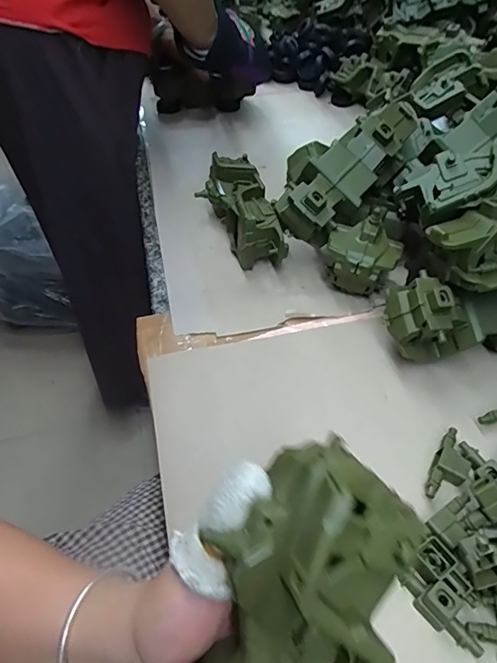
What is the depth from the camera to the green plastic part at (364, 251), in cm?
50.2
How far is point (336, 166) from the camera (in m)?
0.486
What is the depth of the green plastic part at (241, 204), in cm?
57.6
